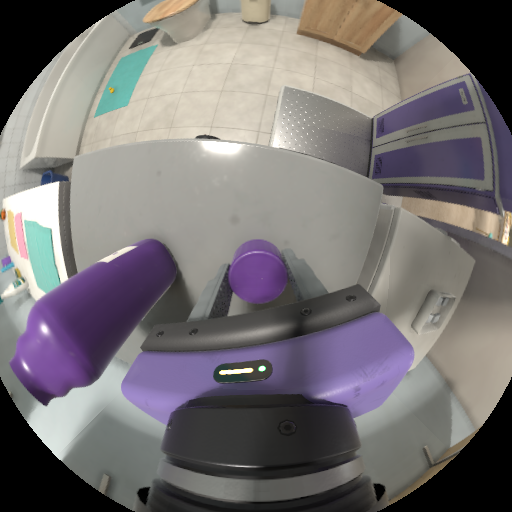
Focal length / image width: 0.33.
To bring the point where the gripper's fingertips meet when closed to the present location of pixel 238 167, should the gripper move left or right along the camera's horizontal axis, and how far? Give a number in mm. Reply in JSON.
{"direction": "left", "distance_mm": 24}

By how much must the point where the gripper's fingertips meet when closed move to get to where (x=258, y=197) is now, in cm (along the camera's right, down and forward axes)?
(0.1, -8.6, 2.4)

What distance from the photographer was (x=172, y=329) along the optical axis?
0.073 m

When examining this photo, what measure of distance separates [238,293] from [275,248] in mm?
59

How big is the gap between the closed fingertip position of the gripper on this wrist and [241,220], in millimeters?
70

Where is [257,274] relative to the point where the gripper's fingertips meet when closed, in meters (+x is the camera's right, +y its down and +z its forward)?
(0.000, 0.006, -0.030)

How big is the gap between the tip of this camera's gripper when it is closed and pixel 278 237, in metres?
0.062

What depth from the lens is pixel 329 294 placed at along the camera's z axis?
0.232 feet

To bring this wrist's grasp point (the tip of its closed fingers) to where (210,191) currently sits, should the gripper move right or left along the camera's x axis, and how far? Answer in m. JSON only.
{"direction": "left", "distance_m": 0.061}

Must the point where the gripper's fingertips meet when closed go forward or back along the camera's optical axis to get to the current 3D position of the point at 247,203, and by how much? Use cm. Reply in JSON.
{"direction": "forward", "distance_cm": 2.7}

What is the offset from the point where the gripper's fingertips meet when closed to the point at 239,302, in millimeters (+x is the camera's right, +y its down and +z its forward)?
(-28, 62, 75)

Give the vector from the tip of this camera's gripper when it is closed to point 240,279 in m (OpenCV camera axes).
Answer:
(-0.016, 0.011, -0.028)

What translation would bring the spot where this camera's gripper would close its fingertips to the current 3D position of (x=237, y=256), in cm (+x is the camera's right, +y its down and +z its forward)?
(-1.9, -1.1, -3.0)

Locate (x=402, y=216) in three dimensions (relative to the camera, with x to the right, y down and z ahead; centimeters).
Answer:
(25.3, -6.8, 21.3)

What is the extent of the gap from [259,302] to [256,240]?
0.065 m

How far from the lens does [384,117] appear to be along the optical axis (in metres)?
0.514

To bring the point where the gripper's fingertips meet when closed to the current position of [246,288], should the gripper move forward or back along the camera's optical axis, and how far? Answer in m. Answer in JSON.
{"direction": "back", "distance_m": 0.025}

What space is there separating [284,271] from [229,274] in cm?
5.1

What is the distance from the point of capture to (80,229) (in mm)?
216

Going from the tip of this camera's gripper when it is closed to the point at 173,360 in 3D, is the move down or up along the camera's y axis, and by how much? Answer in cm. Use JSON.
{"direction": "down", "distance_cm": 2.9}
